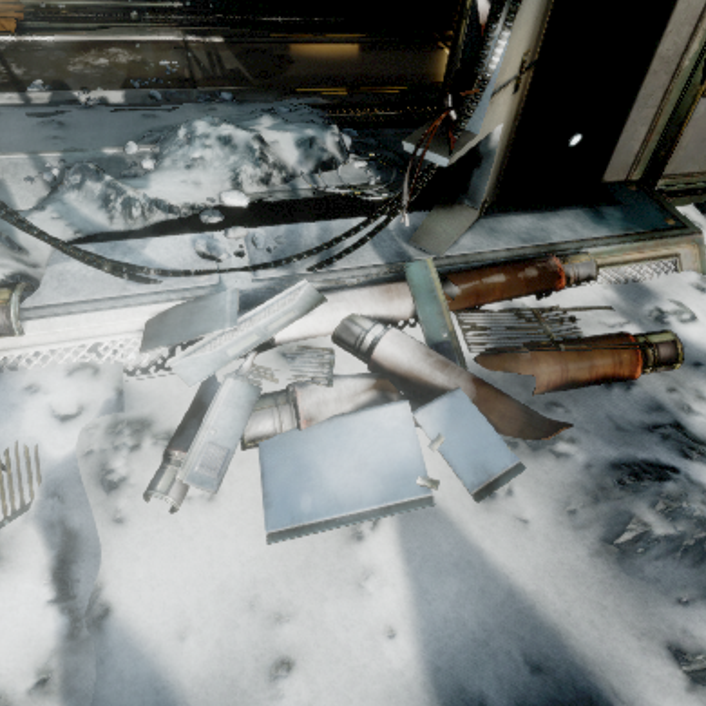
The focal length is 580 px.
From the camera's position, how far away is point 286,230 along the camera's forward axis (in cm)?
391

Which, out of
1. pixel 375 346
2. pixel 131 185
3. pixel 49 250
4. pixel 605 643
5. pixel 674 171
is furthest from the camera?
pixel 674 171

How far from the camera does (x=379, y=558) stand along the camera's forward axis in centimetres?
291

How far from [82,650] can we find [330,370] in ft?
5.22

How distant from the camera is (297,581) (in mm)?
2849

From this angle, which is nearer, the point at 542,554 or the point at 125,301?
the point at 542,554

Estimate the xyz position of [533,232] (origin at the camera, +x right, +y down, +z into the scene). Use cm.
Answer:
(134, -91, 414)

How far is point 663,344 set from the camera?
3.41 m

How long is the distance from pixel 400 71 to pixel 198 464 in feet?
19.7

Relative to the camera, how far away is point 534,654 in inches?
105

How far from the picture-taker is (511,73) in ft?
10.6

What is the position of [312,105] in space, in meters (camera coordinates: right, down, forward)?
(-0.44, -2.73, 6.05)

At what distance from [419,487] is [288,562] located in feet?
2.30

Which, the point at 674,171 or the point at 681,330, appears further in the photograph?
the point at 674,171

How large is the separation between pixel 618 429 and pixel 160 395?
8.32 ft

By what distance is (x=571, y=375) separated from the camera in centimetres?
334

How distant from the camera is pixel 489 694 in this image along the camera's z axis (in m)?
2.57

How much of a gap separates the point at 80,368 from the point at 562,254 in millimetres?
3179

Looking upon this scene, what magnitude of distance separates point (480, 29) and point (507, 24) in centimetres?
18

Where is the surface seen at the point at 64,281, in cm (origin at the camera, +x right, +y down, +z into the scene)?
(-166, -44, 342)

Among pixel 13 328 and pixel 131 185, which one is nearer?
pixel 13 328

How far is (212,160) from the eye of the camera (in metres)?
4.15

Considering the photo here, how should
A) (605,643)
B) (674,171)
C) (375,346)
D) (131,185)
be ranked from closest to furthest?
(605,643)
(375,346)
(131,185)
(674,171)
